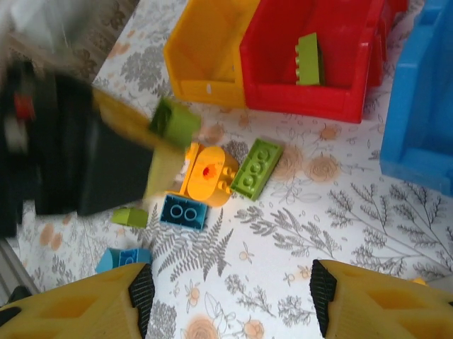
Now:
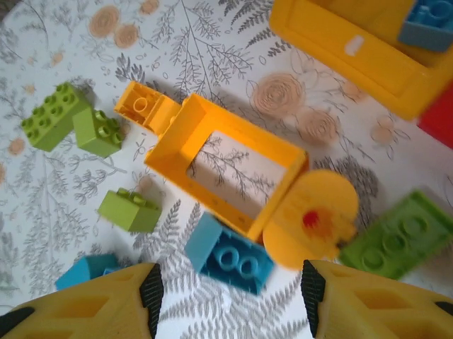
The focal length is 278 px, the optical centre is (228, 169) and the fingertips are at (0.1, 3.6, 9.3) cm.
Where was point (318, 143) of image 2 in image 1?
[215, 140]
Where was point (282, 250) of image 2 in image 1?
[197, 192]
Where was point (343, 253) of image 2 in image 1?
[233, 184]
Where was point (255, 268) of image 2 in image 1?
[195, 215]
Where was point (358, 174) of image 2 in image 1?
[238, 146]
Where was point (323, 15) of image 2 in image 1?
[192, 82]
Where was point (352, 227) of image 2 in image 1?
[225, 165]
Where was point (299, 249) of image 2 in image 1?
[205, 188]
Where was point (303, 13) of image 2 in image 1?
[185, 85]
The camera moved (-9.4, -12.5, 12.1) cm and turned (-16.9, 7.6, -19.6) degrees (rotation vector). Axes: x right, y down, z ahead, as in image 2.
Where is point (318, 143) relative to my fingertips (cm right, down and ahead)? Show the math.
Same point in image 1: (215, 140)
Lens distortion: small
Corrected for the turn = (215, 140) rotated by (16.9, -7.6, 19.6) degrees = (202, 43)
Shift in x = 202 − 318 = -116 px
Pixels from centre = 202 − 228 = -26 px
Depth = (focal length × move right − pixels from centre × move ahead) ÷ shift = (278 × (-9.4) − (-26) × 12.1) ÷ (-116) = (-2613.2 − (-314.6)) ÷ (-116) = -2298.6 ÷ (-116) = 19.8 cm
Right of the camera = (x − centre x) × depth ÷ focal length = (318 − 228) × 19.8 ÷ 278 = 6.4 cm
Down from the camera = (y − centre y) × depth ÷ focal length = (143 − 169) × 19.8 ÷ 278 = -1.9 cm
Offset = (right, down, depth) − fingertips = (6.4, -1.9, 19.8) − (0.1, 3.6, 9.3) = (6.3, -5.5, 10.5) cm
Between the fingers? no
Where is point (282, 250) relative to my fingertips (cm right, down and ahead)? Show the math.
Same point in image 1: (197, 192)
Lens distortion: small
Corrected for the turn = (197, 192) rotated by (16.9, -7.6, 19.6) degrees = (166, 91)
Shift in y = 91 − 250 = -159 px
Pixels from centre = 91 − 169 = -78 px
Depth = (focal length × move down − pixels from centre × move ahead) ÷ shift = (278 × (-12.5) − (-78) × 12.1) ÷ (-159) = (-3475 − (-943.8)) ÷ (-159) = -2531.2 ÷ (-159) = 15.9 cm
Right of the camera = (x − centre x) × depth ÷ focal length = (282 − 228) × 15.9 ÷ 278 = 3.1 cm
Down from the camera = (y − centre y) × depth ÷ focal length = (250 − 169) × 15.9 ÷ 278 = 4.6 cm
Offset = (right, down, depth) − fingertips = (3.1, 4.6, 15.9) − (0.1, 3.6, 9.3) = (3.0, 1.0, 6.6) cm
Between the fingers? no
